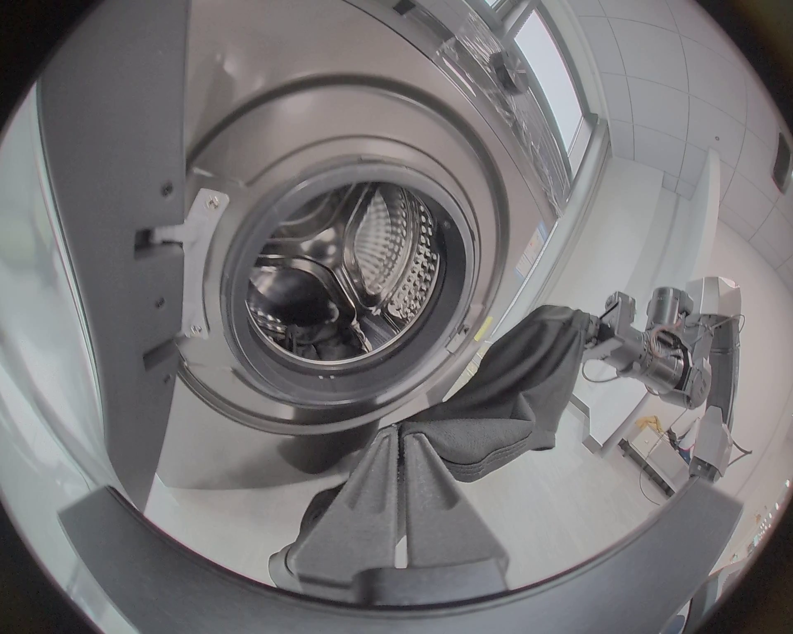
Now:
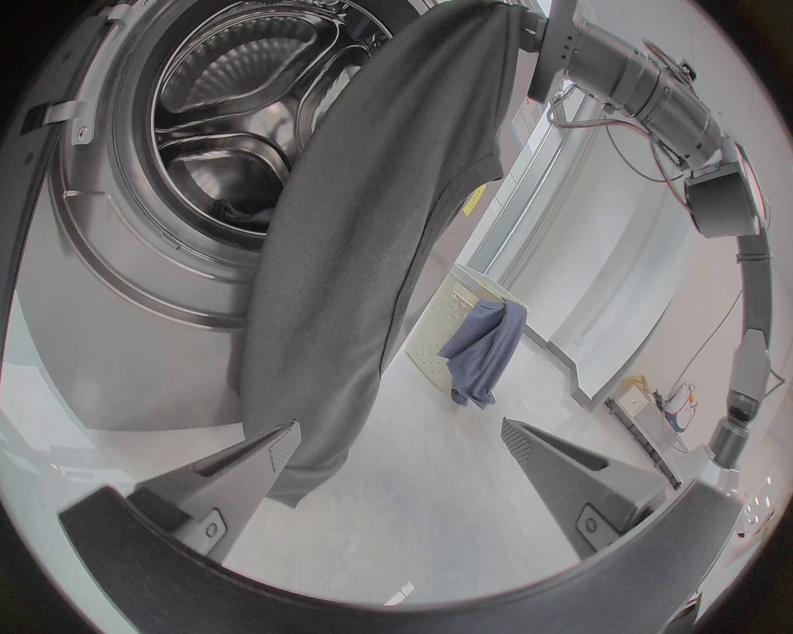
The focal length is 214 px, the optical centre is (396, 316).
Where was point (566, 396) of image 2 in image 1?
[577, 444]
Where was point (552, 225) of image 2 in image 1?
[563, 274]
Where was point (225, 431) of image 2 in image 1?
[286, 490]
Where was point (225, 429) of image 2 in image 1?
[287, 488]
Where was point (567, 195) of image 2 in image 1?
[576, 244]
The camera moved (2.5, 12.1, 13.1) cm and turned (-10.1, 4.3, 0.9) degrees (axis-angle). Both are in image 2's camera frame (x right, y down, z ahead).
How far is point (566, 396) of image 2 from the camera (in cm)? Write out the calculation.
Match in image 1: (577, 444)
Lens distortion: too large to triangulate
Depth by eye ≈ 122.0 cm
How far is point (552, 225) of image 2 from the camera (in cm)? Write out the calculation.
Match in image 1: (563, 274)
Lens distortion: too large to triangulate
Depth by eye ≈ 178.0 cm
